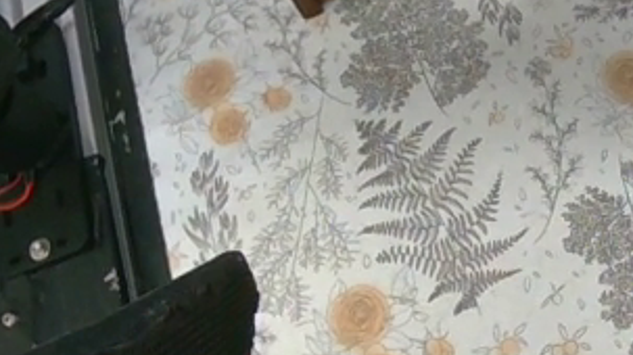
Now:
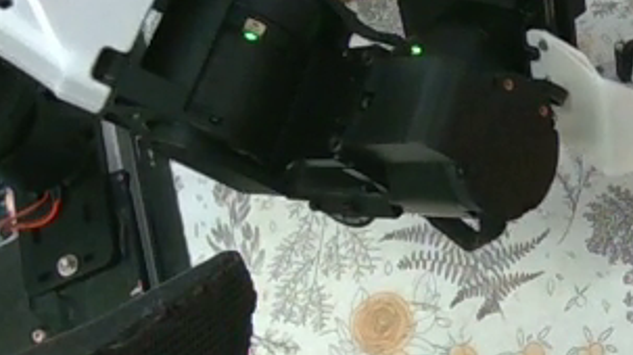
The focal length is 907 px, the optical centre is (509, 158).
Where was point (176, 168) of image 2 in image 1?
[152, 154]
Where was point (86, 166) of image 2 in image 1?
[61, 149]
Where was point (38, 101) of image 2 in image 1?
[14, 83]
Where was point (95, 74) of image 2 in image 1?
moved
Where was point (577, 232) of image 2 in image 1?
[555, 232]
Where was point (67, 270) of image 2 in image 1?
[39, 254]
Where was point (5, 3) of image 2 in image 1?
moved
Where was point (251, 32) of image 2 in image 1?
moved
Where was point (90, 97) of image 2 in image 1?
moved
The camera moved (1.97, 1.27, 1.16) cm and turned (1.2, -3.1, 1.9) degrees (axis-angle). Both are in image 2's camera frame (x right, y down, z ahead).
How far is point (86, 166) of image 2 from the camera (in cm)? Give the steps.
Match in image 1: (61, 149)
Lens distortion: small
Corrected for the turn = (61, 149) rotated by (-1.2, 3.1, -1.9) degrees = (121, 182)
Disparity in x = 121 - 86 = 35 px
Pixels from centre = 121 - 509 = -388 px
Depth = (focal length * move right - pixels from centre * move ahead) / disparity = (907 * 1.97 - (-388) * 1.16) / 35 = (1786.79 - (-450.08)) / 35 = 2236.87 / 35 = 63.9 cm
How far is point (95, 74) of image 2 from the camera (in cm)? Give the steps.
Match in image 1: it moved, so can't triangulate
Depth by eye ≈ 31.6 cm
